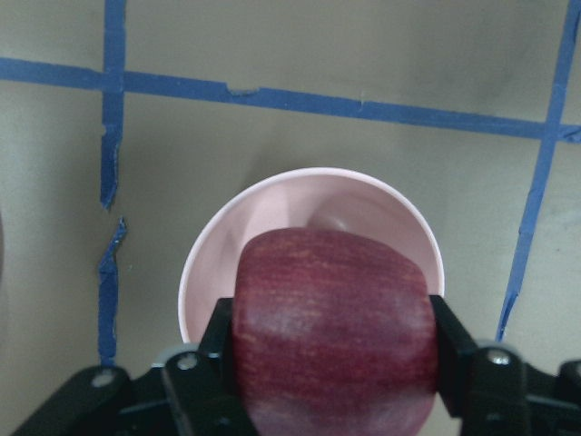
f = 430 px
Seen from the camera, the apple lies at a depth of 4.8 inches.
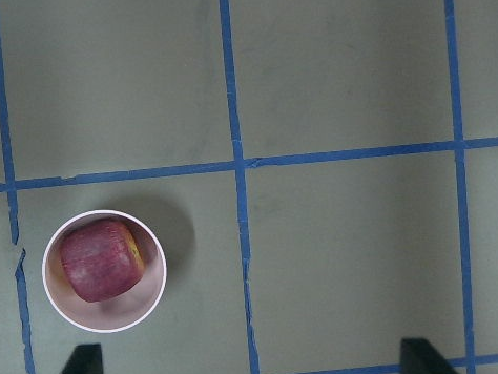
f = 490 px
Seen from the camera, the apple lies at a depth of 18.5 inches.
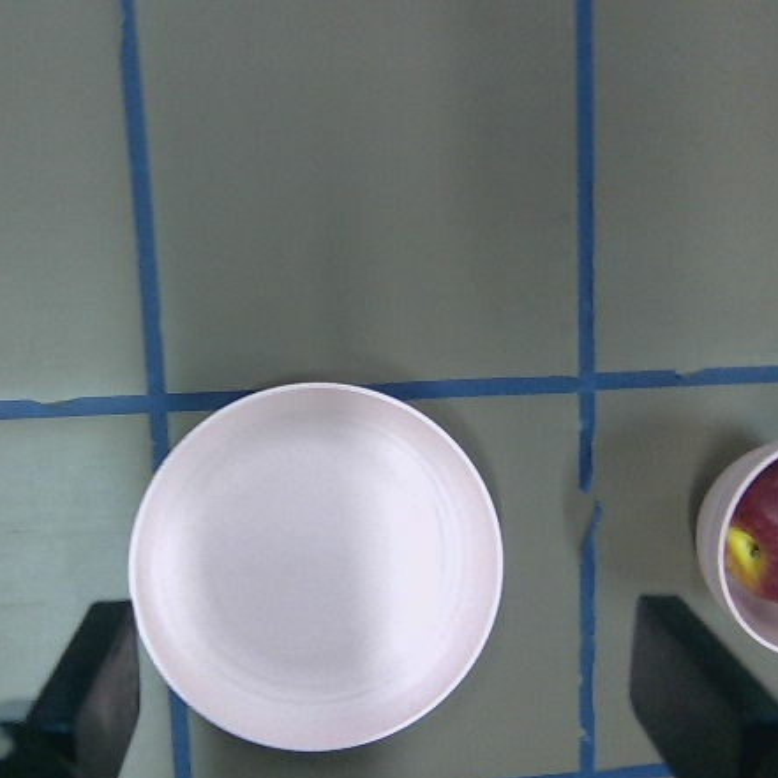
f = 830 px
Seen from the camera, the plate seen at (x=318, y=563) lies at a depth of 17.8 inches.
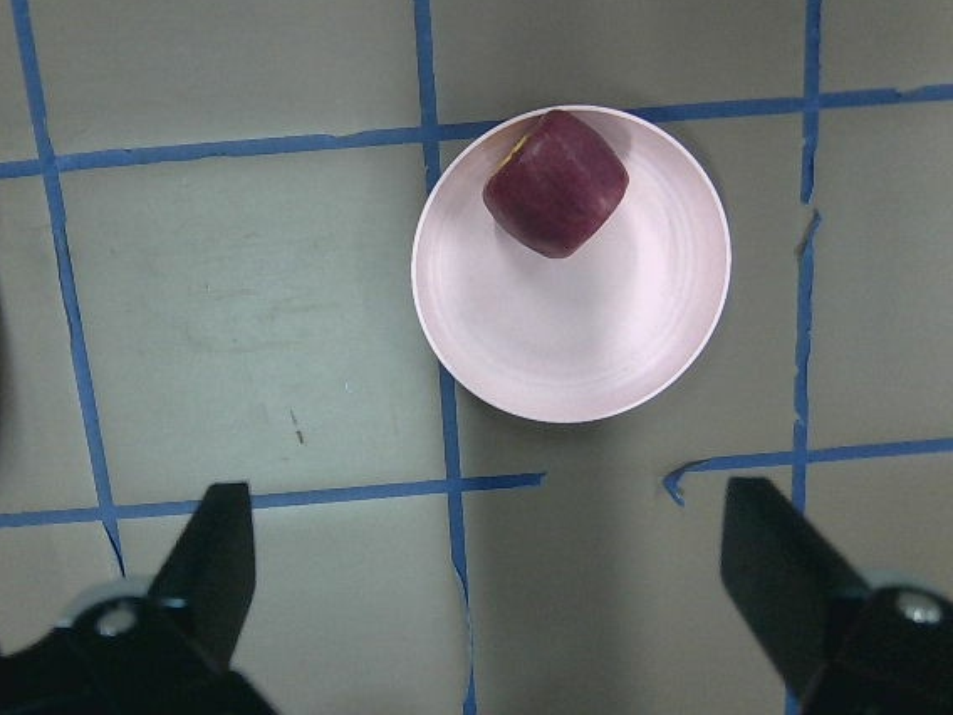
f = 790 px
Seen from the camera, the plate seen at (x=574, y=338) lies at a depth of 20.0 inches.
